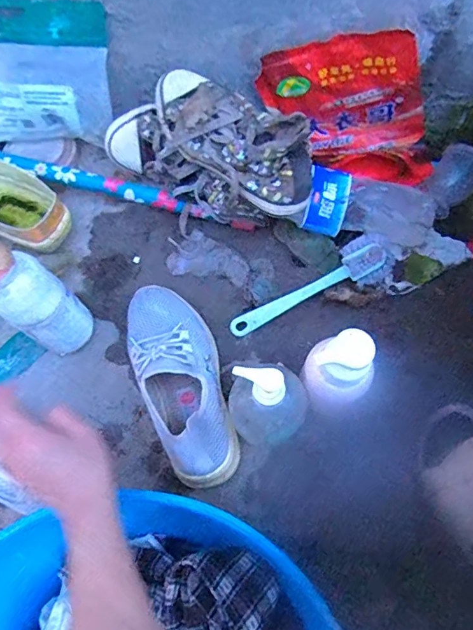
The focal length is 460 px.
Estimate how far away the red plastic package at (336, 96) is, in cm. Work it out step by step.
Opposite edges: (255, 89), (421, 89)
True size across the view ≈ 20.2 cm
Apparent size = 421 - 255 = 166 px
Distance = focal length * true size / apparent size = 460 * 20.2 / 166 = 56.0 cm
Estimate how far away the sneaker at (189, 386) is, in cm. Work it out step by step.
Opposite edges: (154, 285), (211, 487)
True size across the view ≈ 23.0 cm
Apparent size = sqrt((211 - 154)^2 + (487 - 285)^2) = 210 px
Distance = focal length * true size / apparent size = 460 * 23.0 / 210 = 50.4 cm
